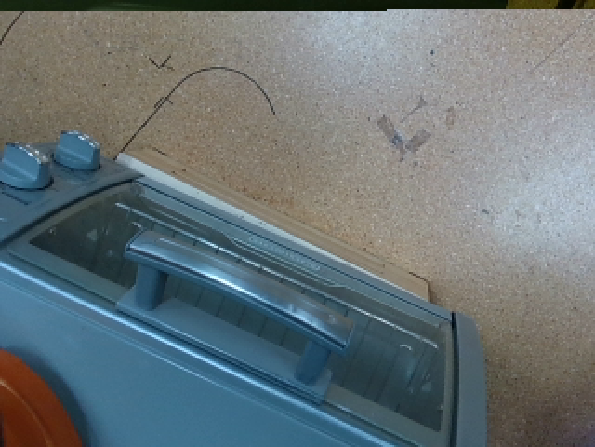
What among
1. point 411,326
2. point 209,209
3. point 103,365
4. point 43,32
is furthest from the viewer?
point 43,32

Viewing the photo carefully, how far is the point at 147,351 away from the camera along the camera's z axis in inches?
12.91

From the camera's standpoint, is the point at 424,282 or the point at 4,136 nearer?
the point at 424,282

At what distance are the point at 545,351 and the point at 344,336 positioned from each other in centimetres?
31.8

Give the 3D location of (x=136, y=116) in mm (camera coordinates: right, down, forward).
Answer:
(-170, -106, 572)

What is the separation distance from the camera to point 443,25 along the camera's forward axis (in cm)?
50.5

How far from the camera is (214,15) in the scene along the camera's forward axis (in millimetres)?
540

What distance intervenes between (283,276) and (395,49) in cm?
23.1

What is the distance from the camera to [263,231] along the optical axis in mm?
485

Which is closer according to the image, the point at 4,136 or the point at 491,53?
the point at 491,53

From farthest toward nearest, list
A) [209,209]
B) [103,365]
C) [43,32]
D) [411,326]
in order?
[43,32]
[209,209]
[411,326]
[103,365]

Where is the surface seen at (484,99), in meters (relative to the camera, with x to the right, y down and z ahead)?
(0.158, -0.109, 0.509)

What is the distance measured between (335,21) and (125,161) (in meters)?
0.228

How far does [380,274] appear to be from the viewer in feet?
1.625

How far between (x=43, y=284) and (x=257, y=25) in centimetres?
31.6

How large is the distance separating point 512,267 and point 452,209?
2.99 inches

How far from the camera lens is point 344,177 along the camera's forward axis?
21.39 inches

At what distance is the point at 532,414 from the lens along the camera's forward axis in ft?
1.791

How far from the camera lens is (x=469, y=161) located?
0.520 meters

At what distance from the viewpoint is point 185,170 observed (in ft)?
1.803

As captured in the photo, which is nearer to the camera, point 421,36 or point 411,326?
point 411,326

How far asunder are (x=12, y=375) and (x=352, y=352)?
0.228 metres

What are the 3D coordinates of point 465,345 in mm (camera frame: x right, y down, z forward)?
(111, 86, 398)
